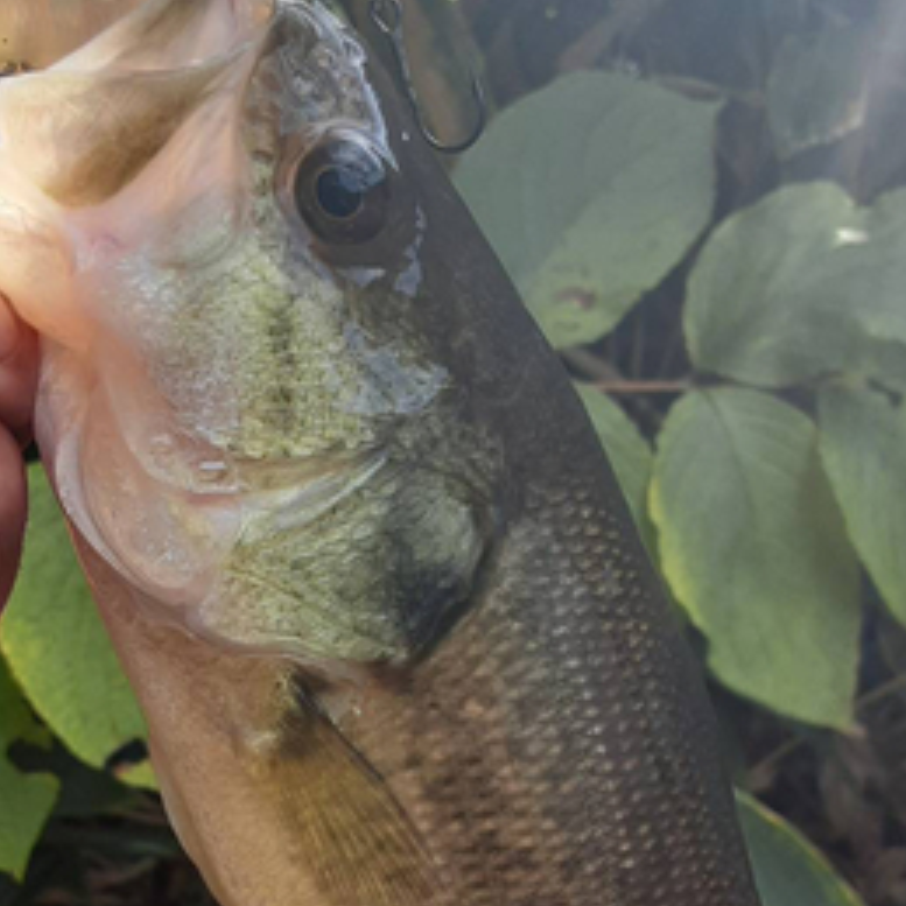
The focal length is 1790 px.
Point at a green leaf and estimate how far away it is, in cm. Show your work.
Location: (760, 550)
Edge pixels: (708, 390), (816, 722)
Span in the image = sqrt((816 - 708)^2 + (722 - 390)^2) = 349 px
Physical span: about 6.7 cm
Depth = focal length * physical span / span in the image = 1790 * 6.7 / 349 = 34.4 cm
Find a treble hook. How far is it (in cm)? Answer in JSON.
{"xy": [397, 40], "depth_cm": 23.6}
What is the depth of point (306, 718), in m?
0.23
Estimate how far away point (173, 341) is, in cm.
21.3
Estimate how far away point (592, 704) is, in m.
0.24
